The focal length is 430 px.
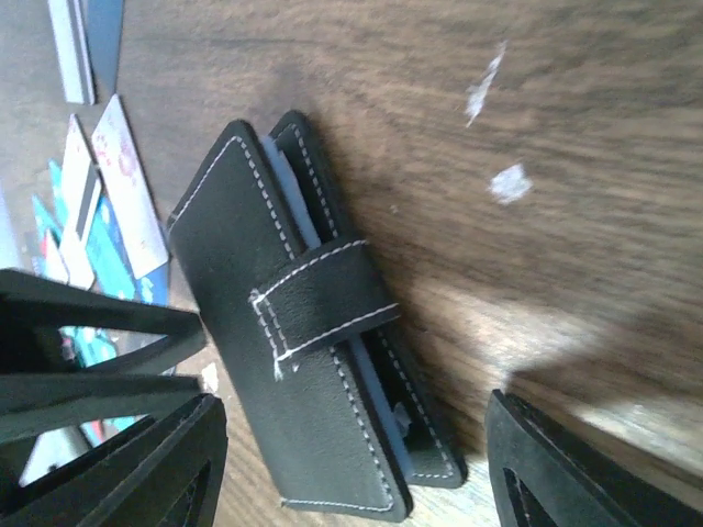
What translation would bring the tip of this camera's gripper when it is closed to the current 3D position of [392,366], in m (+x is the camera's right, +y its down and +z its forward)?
(0.009, -0.009, 0.011)

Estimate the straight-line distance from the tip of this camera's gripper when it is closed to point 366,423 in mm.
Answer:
3

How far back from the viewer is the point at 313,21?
0.110 meters

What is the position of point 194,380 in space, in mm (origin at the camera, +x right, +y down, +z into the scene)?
(-51, 39, 141)

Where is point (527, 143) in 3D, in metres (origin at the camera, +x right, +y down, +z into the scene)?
(0.033, -0.022, 0.080)

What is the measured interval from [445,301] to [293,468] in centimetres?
7.0

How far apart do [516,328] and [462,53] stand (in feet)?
0.187

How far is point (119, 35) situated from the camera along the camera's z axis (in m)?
0.191

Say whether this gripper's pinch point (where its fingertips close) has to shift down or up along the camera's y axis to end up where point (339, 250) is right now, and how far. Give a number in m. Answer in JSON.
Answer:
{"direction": "up", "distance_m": 0.037}

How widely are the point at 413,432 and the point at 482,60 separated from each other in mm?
86

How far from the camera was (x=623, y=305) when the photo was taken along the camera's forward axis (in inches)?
2.94

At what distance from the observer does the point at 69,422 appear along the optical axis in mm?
122

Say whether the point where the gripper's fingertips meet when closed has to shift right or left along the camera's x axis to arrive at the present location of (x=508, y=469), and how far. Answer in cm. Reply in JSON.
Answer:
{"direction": "right", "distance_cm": 3.0}

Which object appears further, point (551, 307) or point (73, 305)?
point (73, 305)

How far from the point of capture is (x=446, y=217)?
0.096 meters

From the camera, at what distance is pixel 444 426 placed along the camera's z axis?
0.105 metres

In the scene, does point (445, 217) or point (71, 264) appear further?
point (71, 264)

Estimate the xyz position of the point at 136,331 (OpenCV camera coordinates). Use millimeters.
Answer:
(-83, 26, 166)

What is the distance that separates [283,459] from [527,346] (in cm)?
8.3

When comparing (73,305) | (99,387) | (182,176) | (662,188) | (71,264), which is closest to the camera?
(662,188)

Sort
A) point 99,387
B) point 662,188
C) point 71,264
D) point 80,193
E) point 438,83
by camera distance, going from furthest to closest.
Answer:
point 71,264
point 80,193
point 99,387
point 438,83
point 662,188

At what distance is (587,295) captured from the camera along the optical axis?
7.8 centimetres

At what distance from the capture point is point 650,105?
0.065m

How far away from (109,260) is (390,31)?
0.250 metres

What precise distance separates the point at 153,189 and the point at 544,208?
7.16 inches

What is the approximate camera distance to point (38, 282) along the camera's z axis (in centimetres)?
15.8

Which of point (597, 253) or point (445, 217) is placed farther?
point (445, 217)
